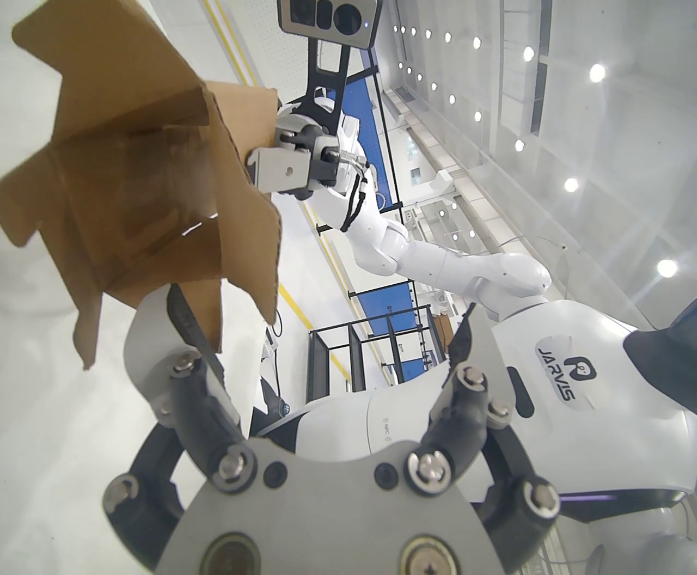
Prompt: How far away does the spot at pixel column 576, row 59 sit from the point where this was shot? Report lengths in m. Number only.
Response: 2.68

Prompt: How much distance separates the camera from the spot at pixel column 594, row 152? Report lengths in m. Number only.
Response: 2.95

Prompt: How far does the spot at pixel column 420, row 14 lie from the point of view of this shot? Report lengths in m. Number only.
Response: 4.89

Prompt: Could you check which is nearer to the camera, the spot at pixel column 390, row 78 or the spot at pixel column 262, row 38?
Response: spot at pixel column 262, row 38

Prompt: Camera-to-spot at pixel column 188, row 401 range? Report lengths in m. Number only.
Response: 0.07

